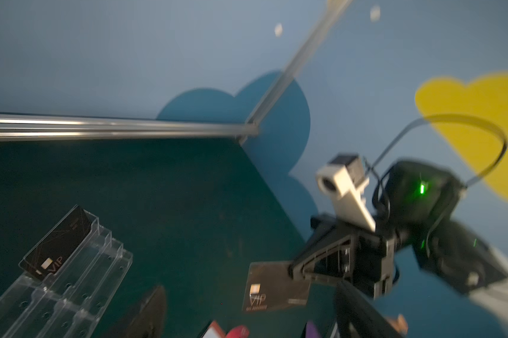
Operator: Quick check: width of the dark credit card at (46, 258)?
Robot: about 4 cm
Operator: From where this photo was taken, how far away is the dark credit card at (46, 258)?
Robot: about 24 cm
